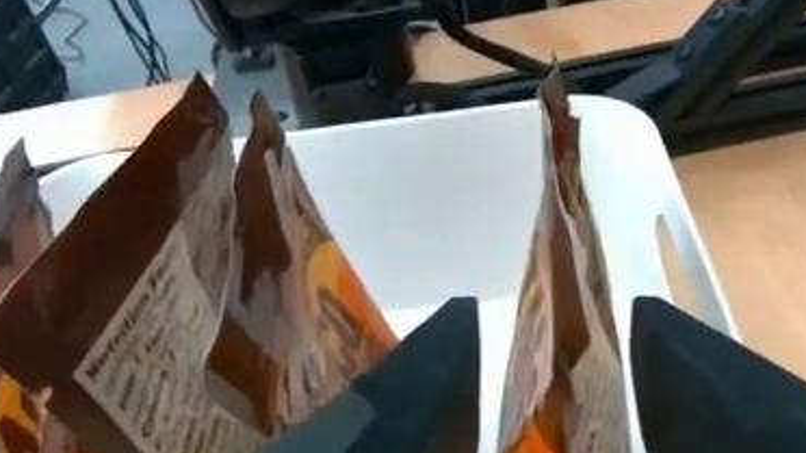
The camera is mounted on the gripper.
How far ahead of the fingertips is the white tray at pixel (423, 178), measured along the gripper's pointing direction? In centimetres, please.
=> 13.2 cm
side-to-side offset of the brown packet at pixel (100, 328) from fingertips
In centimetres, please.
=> Left: 7.8 cm
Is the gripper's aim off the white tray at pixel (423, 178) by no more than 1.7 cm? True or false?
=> False
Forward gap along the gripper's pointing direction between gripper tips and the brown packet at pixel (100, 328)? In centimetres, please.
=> 1.0 cm
